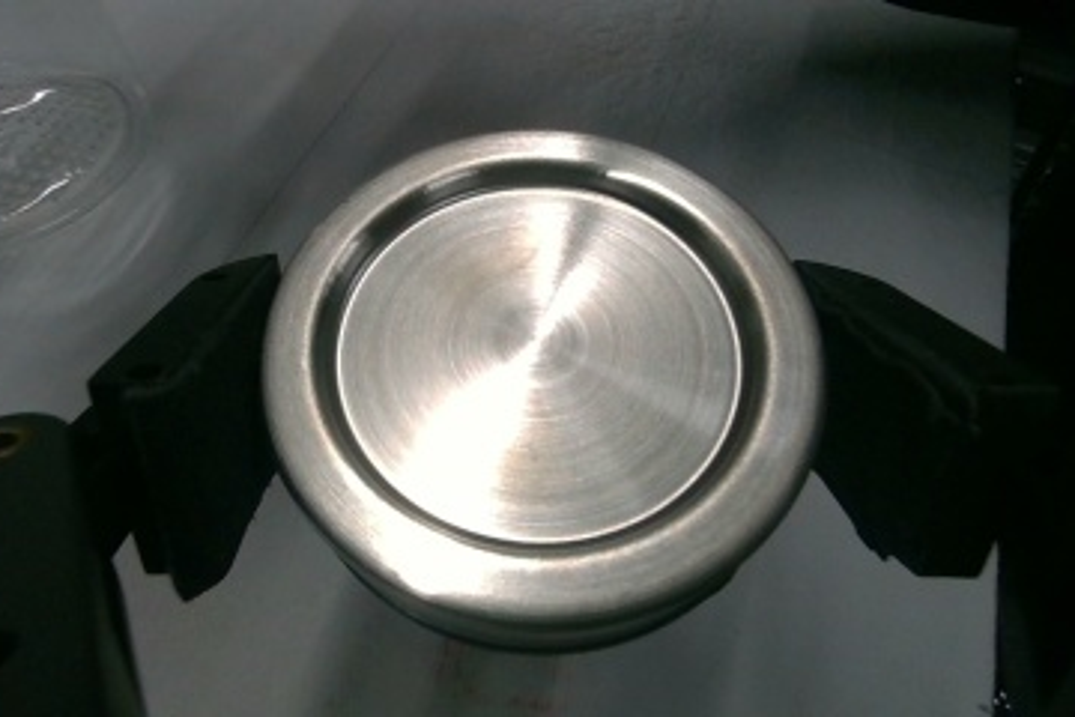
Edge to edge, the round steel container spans 6.8 cm.
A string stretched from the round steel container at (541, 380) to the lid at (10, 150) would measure 19.0 cm.
